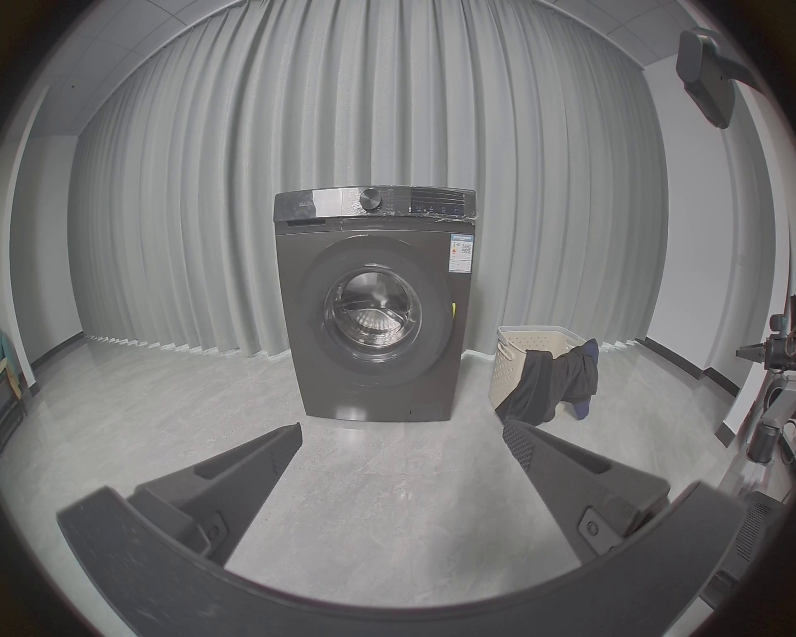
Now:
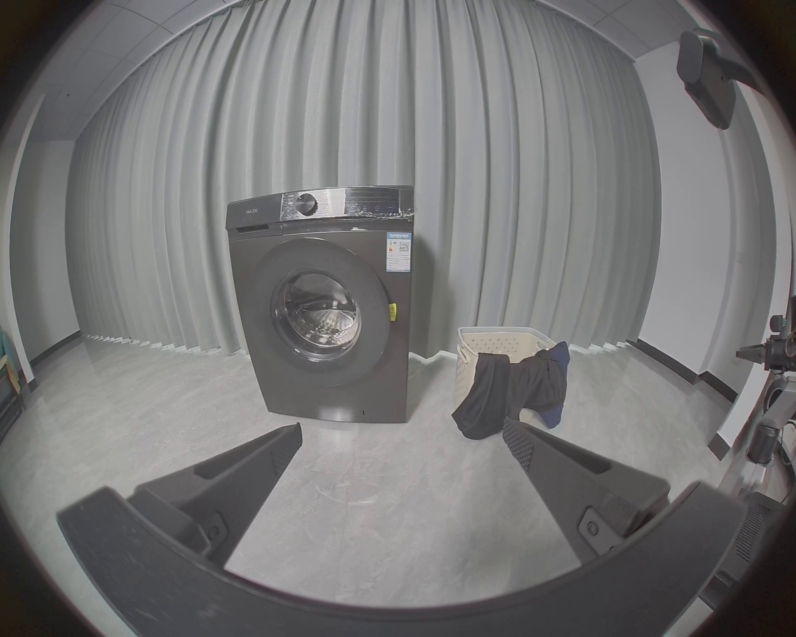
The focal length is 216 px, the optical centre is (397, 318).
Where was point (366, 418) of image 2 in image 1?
[411, 417]
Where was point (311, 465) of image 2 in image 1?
[363, 468]
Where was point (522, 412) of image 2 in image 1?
[558, 405]
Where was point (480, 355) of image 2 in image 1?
[528, 351]
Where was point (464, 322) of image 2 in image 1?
[493, 321]
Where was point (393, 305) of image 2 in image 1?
[453, 305]
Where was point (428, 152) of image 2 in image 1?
[461, 155]
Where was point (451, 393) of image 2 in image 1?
[486, 390]
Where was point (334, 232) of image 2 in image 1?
[400, 231]
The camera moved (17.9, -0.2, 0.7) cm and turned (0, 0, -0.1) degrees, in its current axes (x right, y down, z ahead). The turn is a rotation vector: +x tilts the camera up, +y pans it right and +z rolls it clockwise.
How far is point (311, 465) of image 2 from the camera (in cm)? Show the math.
Same point in image 1: (363, 468)
Lens distortion: too large to triangulate
Depth ≈ 61.5 cm
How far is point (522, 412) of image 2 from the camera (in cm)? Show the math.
Same point in image 1: (558, 405)
Lens distortion: too large to triangulate
Depth ≈ 72.0 cm
